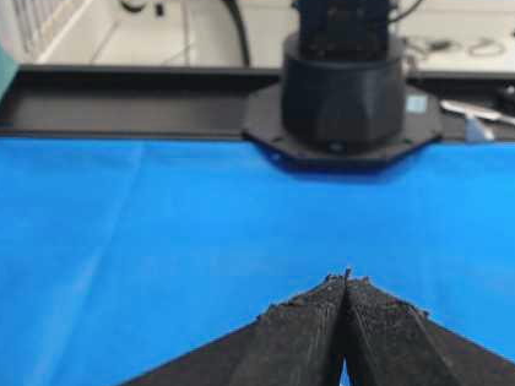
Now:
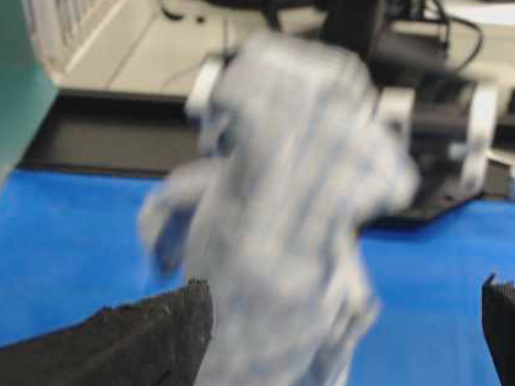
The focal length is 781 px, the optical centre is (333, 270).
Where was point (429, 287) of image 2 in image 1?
[392, 220]
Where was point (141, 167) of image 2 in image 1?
[105, 130]
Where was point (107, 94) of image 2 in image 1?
[68, 67]
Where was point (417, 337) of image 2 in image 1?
[381, 263]
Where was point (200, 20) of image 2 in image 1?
[160, 11]
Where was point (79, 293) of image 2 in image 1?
[47, 241]
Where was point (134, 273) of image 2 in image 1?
[101, 222]
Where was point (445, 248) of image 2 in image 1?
[406, 186]
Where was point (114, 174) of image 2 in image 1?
[78, 137]
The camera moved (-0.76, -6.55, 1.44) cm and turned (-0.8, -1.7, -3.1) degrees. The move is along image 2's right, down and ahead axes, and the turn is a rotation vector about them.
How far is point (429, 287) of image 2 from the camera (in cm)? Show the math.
In image 1: (392, 220)
Lens distortion: small
With the camera's turn undone = (392, 220) rotated by (0.8, 1.7, 3.1) degrees = (418, 213)
Shift in y = 213 − 287 = -74 px
Pixels from centre = 213 − 270 = -57 px
Depth = (focal length × move down − pixels from centre × move ahead) / shift = (781 × (-6.55) − (-57) × 1.44) / (-74) = (-5115.55 − (-82.08)) / (-74) = -5033.47 / (-74) = 68.0 cm
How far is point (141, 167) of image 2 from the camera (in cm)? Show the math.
In image 1: (105, 130)
Lens distortion: small
With the camera's turn undone = (105, 130) rotated by (0.8, 1.7, 3.1) degrees = (137, 108)
Shift in y = 108 − 167 = -59 px
Pixels from centre = 108 − 270 = -162 px
Depth = (focal length × move down − pixels from centre × move ahead) / shift = (781 × (-6.55) − (-162) × 1.44) / (-59) = (-5115.55 − (-233.28)) / (-59) = -4882.27 / (-59) = 82.8 cm
